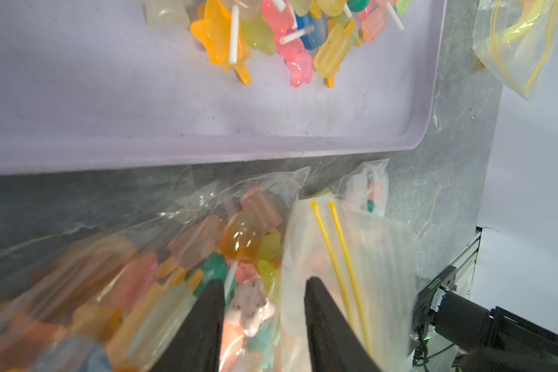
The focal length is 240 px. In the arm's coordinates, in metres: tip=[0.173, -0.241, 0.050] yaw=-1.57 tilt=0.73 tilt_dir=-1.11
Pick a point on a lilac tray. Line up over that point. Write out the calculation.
Lilac tray: pixel (54, 86)
Where the gripper would land: (236, 271)
Error right in the picture ≈ -0.056 m
Error up in the picture ≈ 0.075 m
Picture right, in the arm's axes = (cos(yaw), sin(yaw)) = (cos(-1.57), sin(-1.57)) = (0.001, -1.000)
Picture up, in the arm's axes = (-sin(yaw), cos(yaw)) = (1.000, 0.001)
Move = error right × picture right + error up × picture up = -0.056 × (0.001, -1.000) + 0.075 × (1.000, 0.001) = (0.075, 0.056) m
Target = tip + move = (0.173, -0.241) + (0.075, 0.056) = (0.248, -0.185) m
Distance to move = √(0.075² + 0.056²) = 0.094 m
Lined up to begin with (within 0.02 m)? 0.094 ≥ 0.02, so no
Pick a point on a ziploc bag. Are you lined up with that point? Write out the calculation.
Ziploc bag: pixel (526, 1)
Where the gripper would land: (236, 271)
Error right in the picture ≈ 0.380 m
Error up in the picture ≈ 0.189 m
Picture right, in the arm's axes = (cos(yaw), sin(yaw)) = (cos(-1.57), sin(-1.57)) = (0.001, -1.000)
Picture up, in the arm's axes = (-sin(yaw), cos(yaw)) = (1.000, 0.001)
Move = error right × picture right + error up × picture up = 0.380 × (0.001, -1.000) + 0.189 × (1.000, 0.001) = (0.189, -0.380) m
Target = tip + move = (0.173, -0.241) + (0.189, -0.380) = (0.362, -0.621) m
Distance to move = √(0.189² + (-0.380)²) = 0.424 m
Lined up (within 0.02 m)? 0.424 ≥ 0.02, so no
